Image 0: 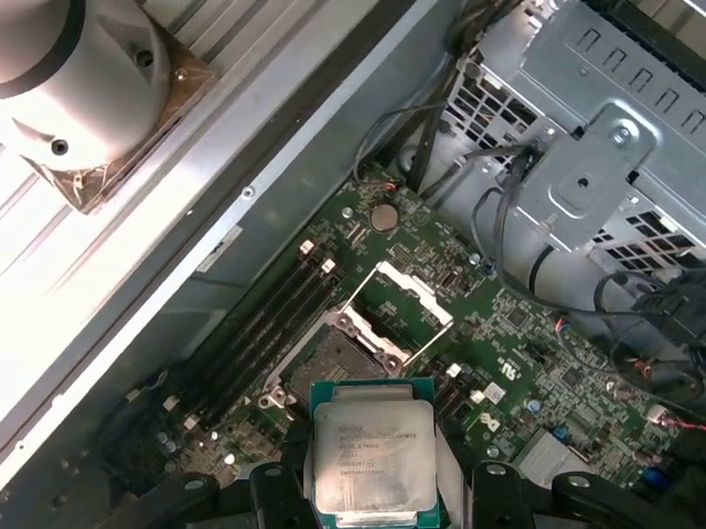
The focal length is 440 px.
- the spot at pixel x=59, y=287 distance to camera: 0.355 m.
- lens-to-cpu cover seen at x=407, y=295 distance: 0.325 m.
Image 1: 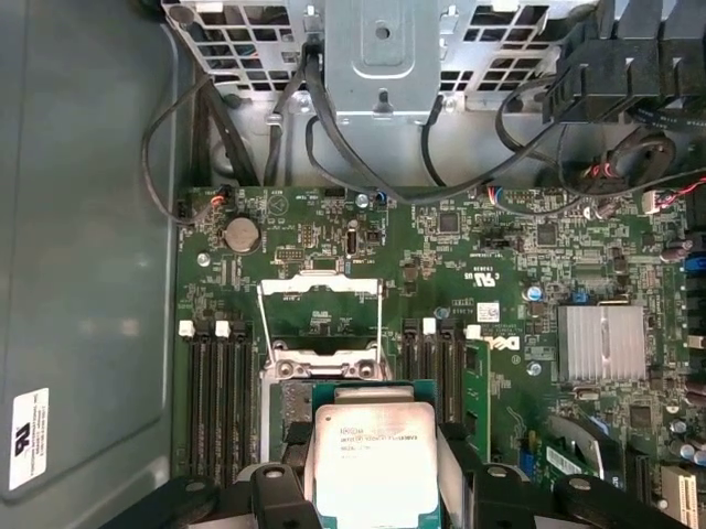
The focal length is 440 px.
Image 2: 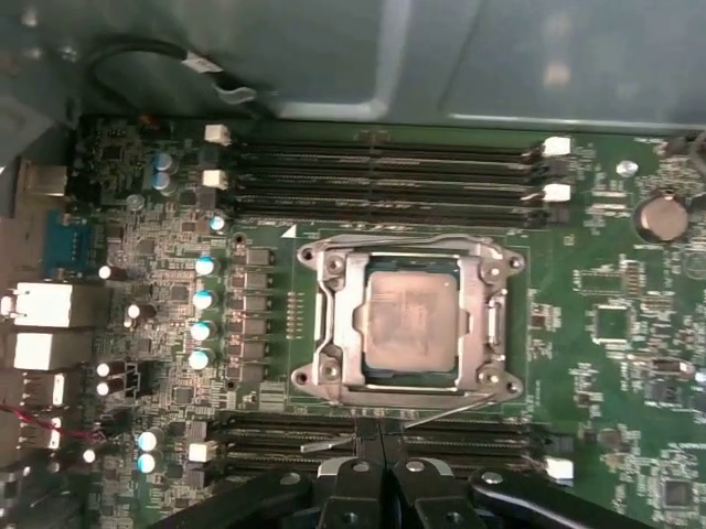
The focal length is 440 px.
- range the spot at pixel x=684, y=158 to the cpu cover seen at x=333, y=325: 0.181 m.
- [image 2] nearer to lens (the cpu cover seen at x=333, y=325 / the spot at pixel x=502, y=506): The spot at pixel x=502, y=506.
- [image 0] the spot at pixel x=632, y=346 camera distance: 0.318 m.
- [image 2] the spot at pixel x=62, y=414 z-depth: 0.184 m.
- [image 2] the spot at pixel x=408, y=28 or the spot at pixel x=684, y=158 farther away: The spot at pixel x=684, y=158.
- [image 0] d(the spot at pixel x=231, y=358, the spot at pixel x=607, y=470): 0.285 m.
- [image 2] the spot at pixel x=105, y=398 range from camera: 0.194 m.
